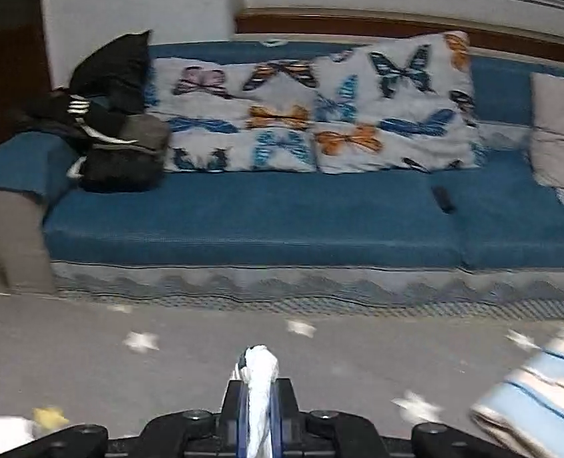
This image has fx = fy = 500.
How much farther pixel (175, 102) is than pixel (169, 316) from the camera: 1.23 m.
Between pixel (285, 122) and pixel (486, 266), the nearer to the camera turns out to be pixel (486, 266).
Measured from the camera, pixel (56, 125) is 1.35 m away.
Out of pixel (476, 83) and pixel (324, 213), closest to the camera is pixel (324, 213).
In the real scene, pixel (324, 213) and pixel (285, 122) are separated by 0.45 m, point to point.
